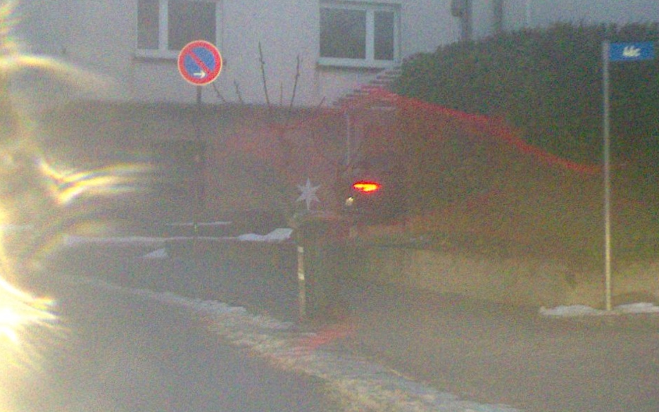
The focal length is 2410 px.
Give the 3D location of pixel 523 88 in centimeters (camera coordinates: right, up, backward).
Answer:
(175, 106, -2177)

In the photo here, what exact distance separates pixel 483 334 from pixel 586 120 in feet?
8.22

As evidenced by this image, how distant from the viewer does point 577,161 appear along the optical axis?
69.5ft

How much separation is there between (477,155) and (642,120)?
116 inches

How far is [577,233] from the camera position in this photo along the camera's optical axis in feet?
69.9

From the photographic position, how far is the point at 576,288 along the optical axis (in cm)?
2141

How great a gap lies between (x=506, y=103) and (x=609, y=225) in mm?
1896

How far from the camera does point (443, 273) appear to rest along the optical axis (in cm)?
2498

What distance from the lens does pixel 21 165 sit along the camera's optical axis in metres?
48.3

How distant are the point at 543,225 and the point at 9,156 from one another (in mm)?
27424

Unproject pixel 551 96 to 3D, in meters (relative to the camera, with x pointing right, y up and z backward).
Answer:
(1.98, 0.97, -21.47)

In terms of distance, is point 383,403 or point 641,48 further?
point 641,48

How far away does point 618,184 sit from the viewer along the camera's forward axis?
21024 millimetres

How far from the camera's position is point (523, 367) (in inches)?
646

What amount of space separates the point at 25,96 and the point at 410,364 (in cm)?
3210

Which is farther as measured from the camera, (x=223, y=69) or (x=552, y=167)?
(x=223, y=69)

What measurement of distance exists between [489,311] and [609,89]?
2.49 metres

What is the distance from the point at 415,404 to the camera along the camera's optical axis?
1409 cm

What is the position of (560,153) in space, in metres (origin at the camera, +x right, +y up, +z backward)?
(2.06, 0.47, -21.61)

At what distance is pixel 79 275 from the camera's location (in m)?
30.0

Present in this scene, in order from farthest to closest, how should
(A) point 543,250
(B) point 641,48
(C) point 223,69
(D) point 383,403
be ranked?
(C) point 223,69, (A) point 543,250, (B) point 641,48, (D) point 383,403

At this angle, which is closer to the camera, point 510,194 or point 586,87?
point 586,87

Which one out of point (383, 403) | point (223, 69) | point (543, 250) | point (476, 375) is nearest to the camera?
point (383, 403)
